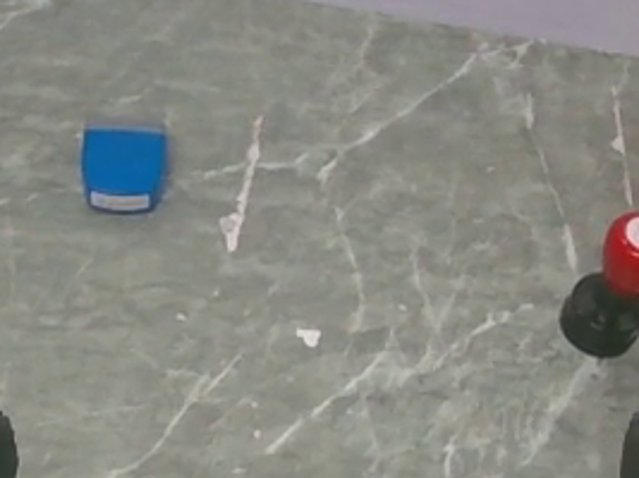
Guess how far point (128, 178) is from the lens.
Estimated at 54.9 cm.

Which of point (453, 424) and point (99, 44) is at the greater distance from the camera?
Point (99, 44), by depth.

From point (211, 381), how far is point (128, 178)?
Around 12.5 cm, point to point.

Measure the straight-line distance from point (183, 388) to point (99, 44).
It's about 25.2 cm.

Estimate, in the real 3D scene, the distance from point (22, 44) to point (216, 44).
About 11.6 cm.

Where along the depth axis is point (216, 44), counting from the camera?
About 65.4 cm.

